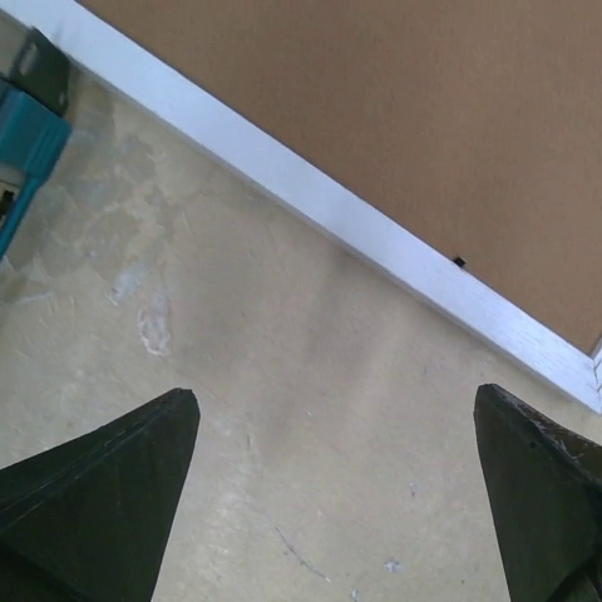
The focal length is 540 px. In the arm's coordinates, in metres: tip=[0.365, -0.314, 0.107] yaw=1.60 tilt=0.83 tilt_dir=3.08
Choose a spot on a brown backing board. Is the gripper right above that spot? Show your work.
Brown backing board: pixel (513, 118)
Going straight down, the gripper lands at: (324, 362)
Offset right in the image ≈ 0.078 m
Offset up in the image ≈ 0.105 m
Image right, in the arm's axes = (cos(yaw), sin(yaw)) = (cos(1.60), sin(1.60)) = (-0.029, 1.000)
Image up, in the arm's axes = (-sin(yaw), cos(yaw)) = (-1.000, -0.029)
Move = offset right · image right + offset up · image up = 0.078 · (-0.029, 1.000) + 0.105 · (-1.000, -0.029) = (-0.107, 0.075) m
New position = tip + move = (0.365, -0.314) + (-0.107, 0.075) = (0.258, -0.239) m
Distance to move = √((-0.107)² + 0.075²) = 0.131 m
Lined up (within 0.02 m)? 0.131 ≥ 0.02, so no
